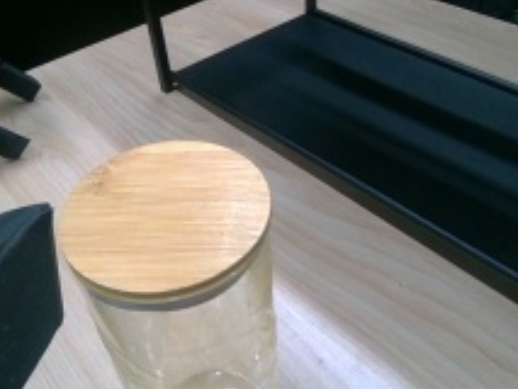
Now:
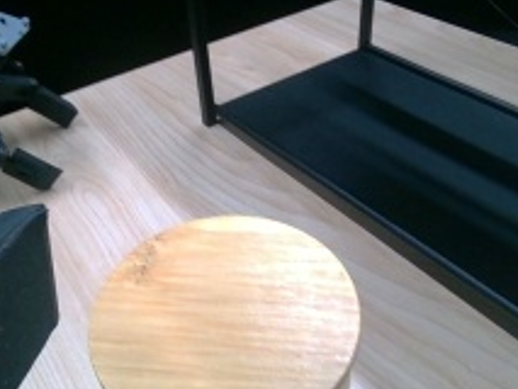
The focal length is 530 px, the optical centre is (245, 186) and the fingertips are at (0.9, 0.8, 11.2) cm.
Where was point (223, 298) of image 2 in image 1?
[165, 199]
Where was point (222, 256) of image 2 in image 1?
[164, 170]
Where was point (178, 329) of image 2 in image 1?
[129, 223]
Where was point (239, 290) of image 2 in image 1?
[177, 193]
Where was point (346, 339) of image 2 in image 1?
[258, 219]
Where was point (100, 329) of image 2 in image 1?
[68, 228]
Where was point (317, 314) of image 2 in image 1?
[237, 205]
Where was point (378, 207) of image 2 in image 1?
[326, 156]
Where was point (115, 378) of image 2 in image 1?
[80, 258]
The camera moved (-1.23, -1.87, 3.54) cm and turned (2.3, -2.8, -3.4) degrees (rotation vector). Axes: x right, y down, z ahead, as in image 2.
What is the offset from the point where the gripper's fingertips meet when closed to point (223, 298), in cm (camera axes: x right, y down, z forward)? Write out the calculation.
Same point in image 1: (165, 199)
Lens distortion: small
With the camera's turn undone = (165, 199) rotated by (-2.3, 2.8, 3.4) degrees = (190, 216)
Shift in y = 216 - 298 = -82 px
Pixels from centre = 216 - 186 = 30 px
Depth = (focal length * move down - pixels from centre * move ahead) / shift = (530 * (-1.87) - 30 * 3.54) / (-82) = (-991.1 - 106.2) / (-82) = -1097.3 / (-82) = 13.4 cm
Right of the camera = (x - centre x) * depth / focal length = (223 - 245) * 13.4 / 530 = -0.6 cm
Down from the camera = (y - centre y) * depth / focal length = (298 - 186) * 13.4 / 530 = 2.8 cm
From the fingertips = (right, down, depth) - fingertips = (-0.6, 2.8, 13.4) - (0.9, 0.8, 11.2) = (-1.5, 2.0, 2.2) cm
Between the fingers? no
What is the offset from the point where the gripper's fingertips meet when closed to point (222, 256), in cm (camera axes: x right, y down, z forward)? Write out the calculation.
Same point in image 1: (164, 170)
Lens distortion: small
With the camera's turn undone = (164, 170) rotated by (-2.3, 2.8, 3.4) degrees = (191, 187)
Shift in y = 187 - 256 = -69 px
Pixels from centre = 187 - 186 = 1 px
Depth = (focal length * move down - pixels from centre * move ahead) / shift = (530 * (-1.87) - 1 * 3.54) / (-69) = (-991.1 - 3.54) / (-69) = -994.64 / (-69) = 14.4 cm
Right of the camera = (x - centre x) * depth / focal length = (222 - 245) * 14.4 / 530 = -0.6 cm
Down from the camera = (y - centre y) * depth / focal length = (256 - 186) * 14.4 / 530 = 1.9 cm
From the fingertips = (right, down, depth) - fingertips = (-0.6, 1.9, 14.4) - (0.9, 0.8, 11.2) = (-1.5, 1.1, 3.2) cm
Between the fingers? no
